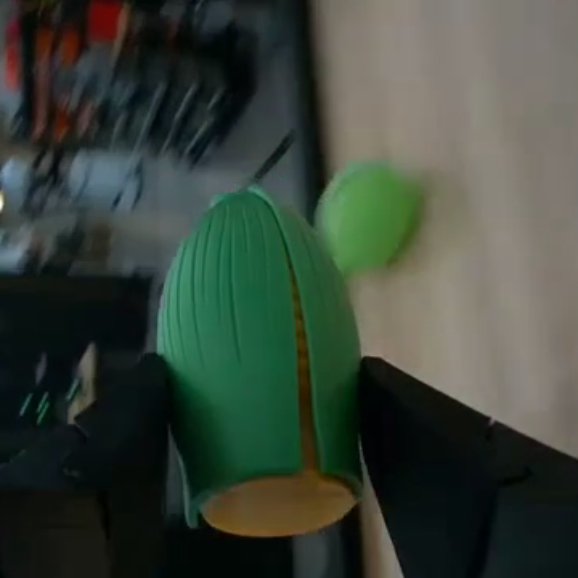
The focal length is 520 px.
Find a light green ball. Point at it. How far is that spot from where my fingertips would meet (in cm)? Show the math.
Where the fingertips would meet: at (266, 385), depth ≈ 11.0 cm
Light green ball: at (370, 206), depth ≈ 30.0 cm
Ahead = object depth − fingertip depth = 30.0 − 11.0 = 19.0 cm
Right of the fingertips ≈ 7.8 cm
Down from the fingertips ≈ -7.0 cm
Distance = √(ahead² + right² + down²) = √(19.0² + 7.8² + (-7.0)²) = 21.7 cm
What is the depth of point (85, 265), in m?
3.557
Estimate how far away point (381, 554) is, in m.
0.322
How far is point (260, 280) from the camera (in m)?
0.100
